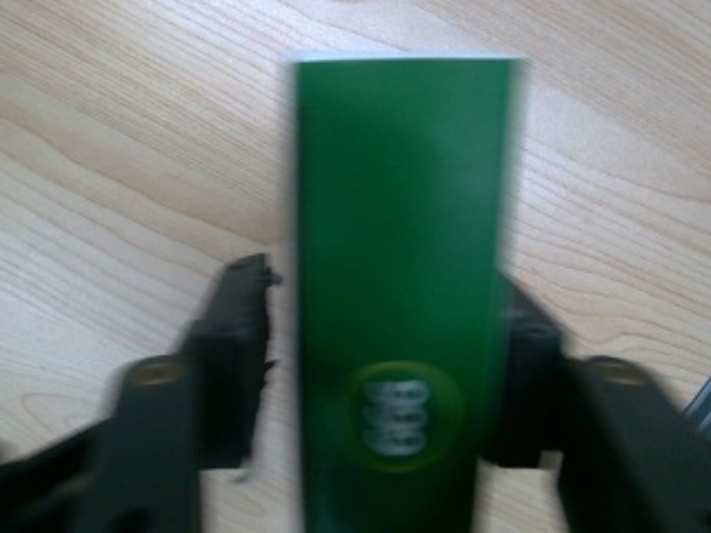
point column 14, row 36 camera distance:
17.4 cm
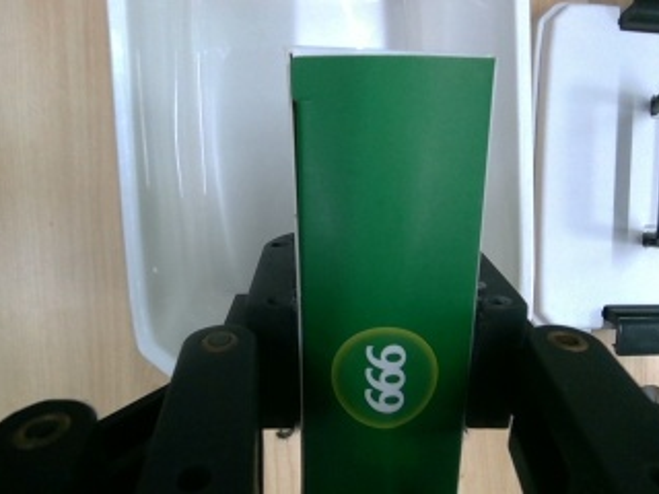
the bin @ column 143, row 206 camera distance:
18.9 cm
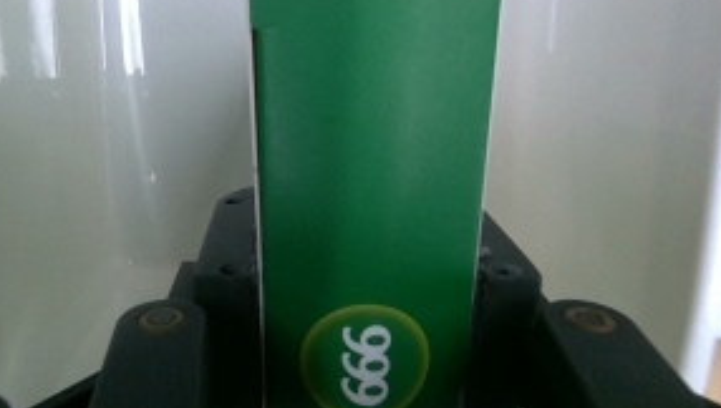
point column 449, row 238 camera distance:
7.1 cm
